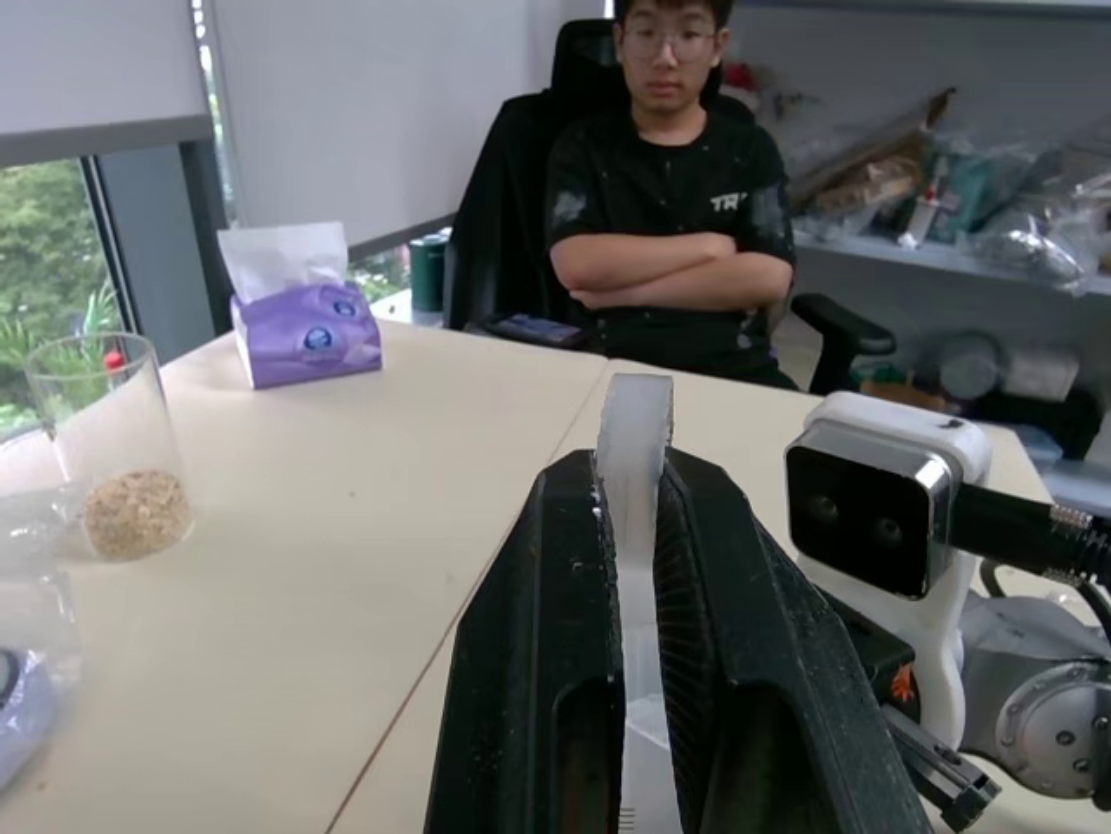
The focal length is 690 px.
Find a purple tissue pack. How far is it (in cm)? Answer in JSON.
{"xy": [315, 330], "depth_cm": 60.1}
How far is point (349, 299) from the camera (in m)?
0.612
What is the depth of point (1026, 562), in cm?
16.3
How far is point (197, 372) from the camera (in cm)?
62.6
